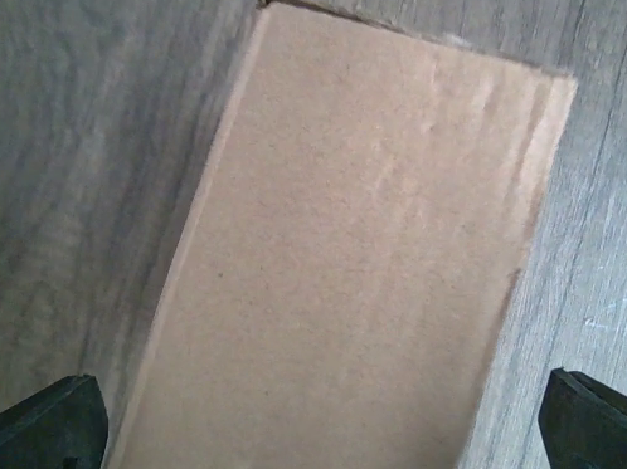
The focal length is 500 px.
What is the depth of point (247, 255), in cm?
8.9
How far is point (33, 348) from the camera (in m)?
0.196
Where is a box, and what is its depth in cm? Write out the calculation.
Position in the image: (348, 263)
Edge pixels: (178, 248), (492, 350)
Size in pixels = sqrt((492 - 178)^2 + (350 - 248)^2) = 330 px
Real size ≈ 5.9 cm
Distance from the camera = focal length * real size / size in pixels = 500 * 5.9 / 330 = 8.9 cm
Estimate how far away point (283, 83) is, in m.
0.091
